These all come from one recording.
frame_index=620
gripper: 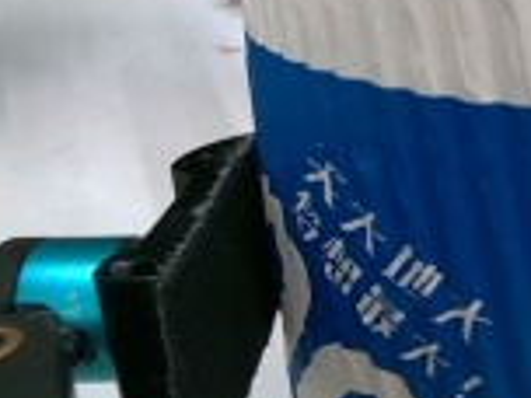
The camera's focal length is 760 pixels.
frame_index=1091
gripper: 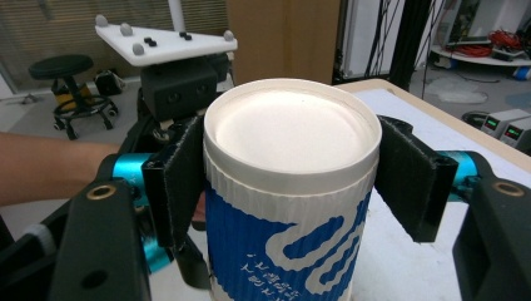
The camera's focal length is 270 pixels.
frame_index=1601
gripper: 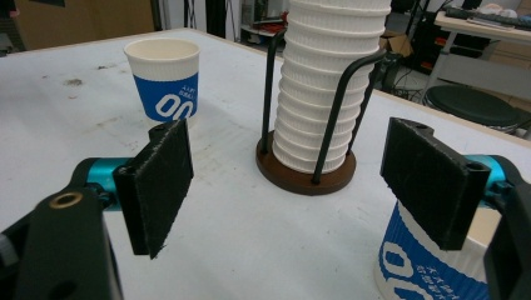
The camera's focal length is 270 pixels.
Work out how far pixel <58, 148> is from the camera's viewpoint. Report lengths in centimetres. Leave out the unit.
28.5

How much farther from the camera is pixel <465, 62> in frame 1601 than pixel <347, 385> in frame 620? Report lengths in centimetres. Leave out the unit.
145.9

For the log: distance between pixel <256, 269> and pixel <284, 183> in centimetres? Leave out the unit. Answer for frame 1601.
8.7

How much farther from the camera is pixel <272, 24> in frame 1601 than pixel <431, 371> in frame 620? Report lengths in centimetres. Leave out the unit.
280.3

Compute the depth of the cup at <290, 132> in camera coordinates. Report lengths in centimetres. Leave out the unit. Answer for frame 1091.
9.2

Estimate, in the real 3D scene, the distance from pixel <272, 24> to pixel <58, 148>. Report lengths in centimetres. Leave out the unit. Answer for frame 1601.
293.1

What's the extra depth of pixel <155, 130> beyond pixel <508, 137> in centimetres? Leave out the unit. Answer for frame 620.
28.0

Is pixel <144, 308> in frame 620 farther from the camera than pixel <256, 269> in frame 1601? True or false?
False

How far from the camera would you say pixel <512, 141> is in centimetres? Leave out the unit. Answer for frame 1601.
37.4

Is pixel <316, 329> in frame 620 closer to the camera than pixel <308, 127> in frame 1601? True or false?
True

